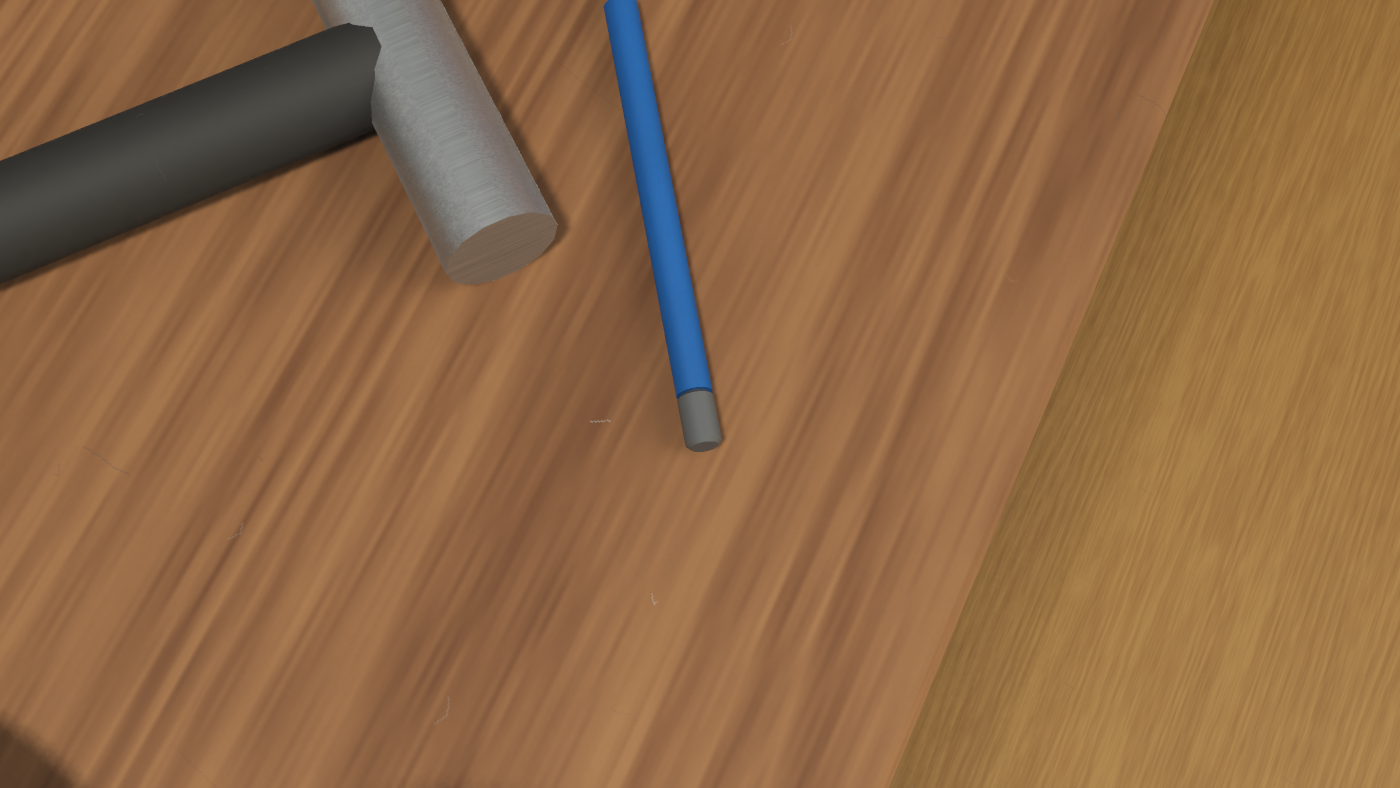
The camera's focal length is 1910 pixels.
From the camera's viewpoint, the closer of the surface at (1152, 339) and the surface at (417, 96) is the surface at (417, 96).
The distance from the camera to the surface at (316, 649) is 402 mm.
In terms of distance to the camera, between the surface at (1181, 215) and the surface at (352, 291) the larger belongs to the surface at (1181, 215).
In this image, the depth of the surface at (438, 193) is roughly 416 mm.
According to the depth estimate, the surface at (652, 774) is 392 mm from the camera.
